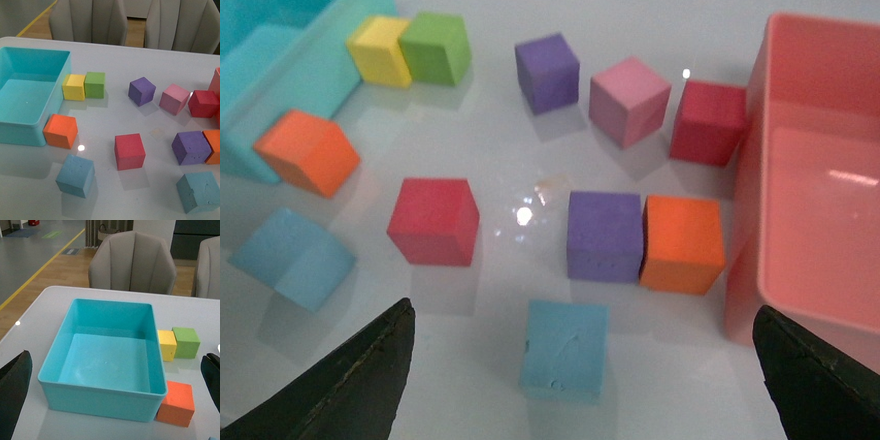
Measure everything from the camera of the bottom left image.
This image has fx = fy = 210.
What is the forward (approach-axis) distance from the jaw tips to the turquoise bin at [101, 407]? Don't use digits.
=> seven inches
